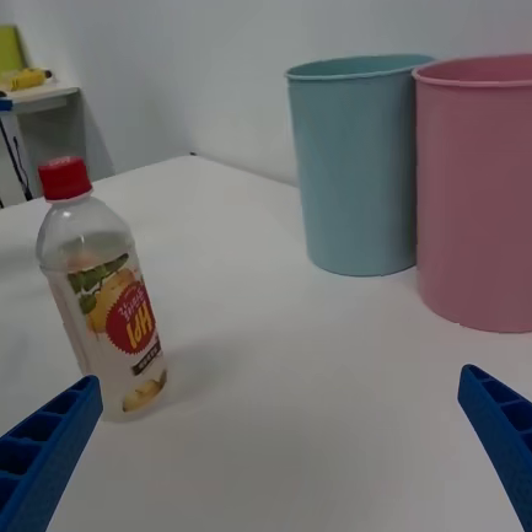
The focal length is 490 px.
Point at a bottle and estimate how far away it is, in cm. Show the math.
Position in the image: (101, 293)
Endpoints: (54, 299), (140, 270)
Span in the image = sqrt((140 - 54)**2 + (299 - 270)**2) = 91 px
True span ~ 6.3 cm
Depth = focal length * true span / span in the image = 490 * 6.3 / 91 = 33.9 cm
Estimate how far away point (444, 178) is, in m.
0.41
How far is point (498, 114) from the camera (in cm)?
35.7
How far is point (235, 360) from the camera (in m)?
0.44
